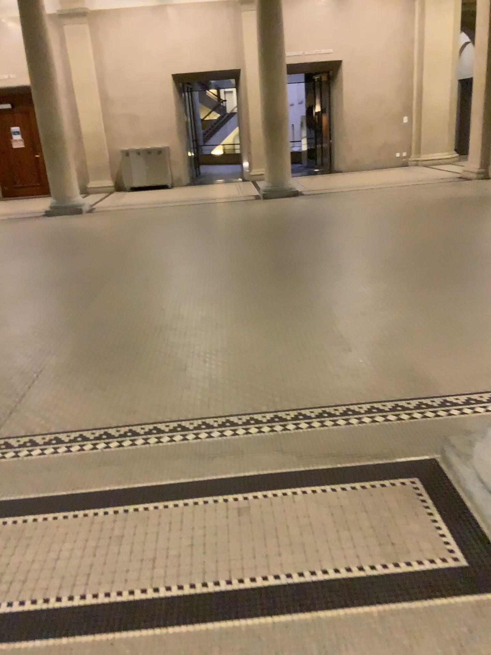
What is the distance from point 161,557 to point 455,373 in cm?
191

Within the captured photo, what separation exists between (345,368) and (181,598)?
1.78m

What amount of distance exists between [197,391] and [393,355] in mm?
1218

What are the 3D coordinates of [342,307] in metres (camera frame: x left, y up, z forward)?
(-0.76, 0.10, 4.23)

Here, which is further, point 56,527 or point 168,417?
point 168,417

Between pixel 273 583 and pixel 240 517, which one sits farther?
pixel 240 517

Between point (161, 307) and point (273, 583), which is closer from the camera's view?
point (273, 583)

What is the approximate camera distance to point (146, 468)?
242 centimetres

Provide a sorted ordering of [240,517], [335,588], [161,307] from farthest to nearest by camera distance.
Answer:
[161,307] > [240,517] > [335,588]

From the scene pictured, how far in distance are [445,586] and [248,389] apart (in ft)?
5.11

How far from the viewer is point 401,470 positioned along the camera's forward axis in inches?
88.5

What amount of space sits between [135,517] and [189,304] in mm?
2622

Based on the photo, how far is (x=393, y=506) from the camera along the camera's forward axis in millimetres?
2051

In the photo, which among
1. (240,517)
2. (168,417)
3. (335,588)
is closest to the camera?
(335,588)

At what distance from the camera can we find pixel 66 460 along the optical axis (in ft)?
8.32

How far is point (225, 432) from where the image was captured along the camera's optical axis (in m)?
2.65

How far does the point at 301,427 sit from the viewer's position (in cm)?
264

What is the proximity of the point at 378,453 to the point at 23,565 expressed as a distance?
4.82 feet

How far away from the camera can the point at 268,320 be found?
13.4 ft

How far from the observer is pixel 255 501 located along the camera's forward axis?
2143 mm

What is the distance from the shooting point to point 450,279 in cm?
462

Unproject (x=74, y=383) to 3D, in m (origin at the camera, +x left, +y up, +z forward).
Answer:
(1.03, -0.38, 3.31)

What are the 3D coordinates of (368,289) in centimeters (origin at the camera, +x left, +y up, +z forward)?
(-104, 26, 459)
